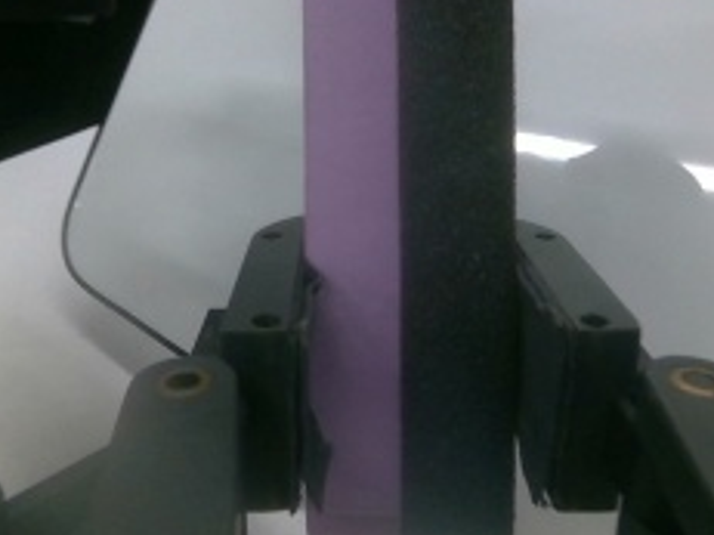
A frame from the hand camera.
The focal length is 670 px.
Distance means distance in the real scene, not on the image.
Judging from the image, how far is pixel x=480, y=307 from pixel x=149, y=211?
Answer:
I get 216 millimeters.
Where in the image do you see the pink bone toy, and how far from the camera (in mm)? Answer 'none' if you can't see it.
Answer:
none
